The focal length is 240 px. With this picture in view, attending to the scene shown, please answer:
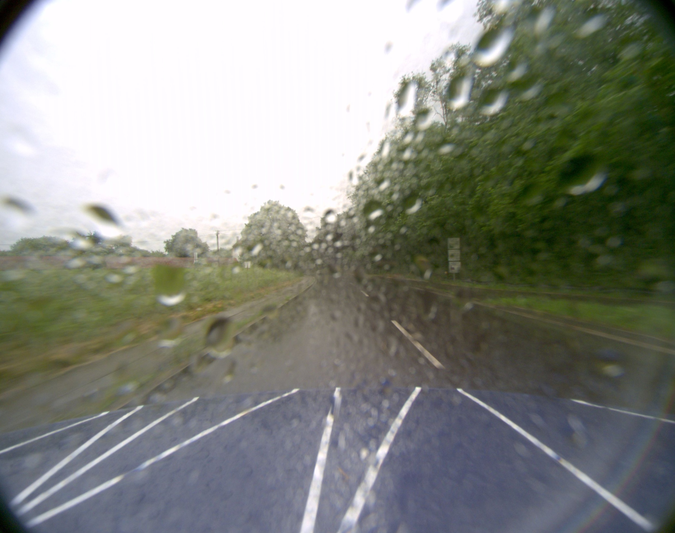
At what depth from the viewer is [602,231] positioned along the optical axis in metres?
9.26

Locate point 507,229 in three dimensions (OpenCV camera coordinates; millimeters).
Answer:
(7594, -1804, 10694)

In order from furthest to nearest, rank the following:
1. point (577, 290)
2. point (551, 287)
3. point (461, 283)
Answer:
point (461, 283) → point (551, 287) → point (577, 290)

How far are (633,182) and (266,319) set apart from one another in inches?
481

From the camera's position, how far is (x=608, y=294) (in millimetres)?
8521

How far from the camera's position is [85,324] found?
4957 mm

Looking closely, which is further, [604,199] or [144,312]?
[604,199]

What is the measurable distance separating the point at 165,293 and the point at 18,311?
140 inches

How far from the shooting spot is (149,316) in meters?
5.60

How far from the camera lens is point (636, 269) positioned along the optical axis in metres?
8.77

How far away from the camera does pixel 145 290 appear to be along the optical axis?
7.74 meters

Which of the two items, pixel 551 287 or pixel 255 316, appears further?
pixel 551 287

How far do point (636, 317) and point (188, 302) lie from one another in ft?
39.0

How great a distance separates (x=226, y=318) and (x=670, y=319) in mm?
10869

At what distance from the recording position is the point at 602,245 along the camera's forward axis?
33.1ft

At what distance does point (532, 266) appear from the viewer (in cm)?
1205

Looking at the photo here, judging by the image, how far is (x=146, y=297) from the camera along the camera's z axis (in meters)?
7.32

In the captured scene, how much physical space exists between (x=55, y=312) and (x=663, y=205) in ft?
62.7

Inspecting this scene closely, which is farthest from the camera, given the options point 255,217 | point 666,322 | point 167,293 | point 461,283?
point 255,217

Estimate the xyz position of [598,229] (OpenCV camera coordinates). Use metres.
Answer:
(10.08, -1.54, 9.21)

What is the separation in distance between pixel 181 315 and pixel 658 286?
15.7 m

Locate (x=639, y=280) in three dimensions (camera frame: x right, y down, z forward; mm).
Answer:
(11086, 423, 8739)

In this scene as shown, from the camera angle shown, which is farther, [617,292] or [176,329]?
[617,292]
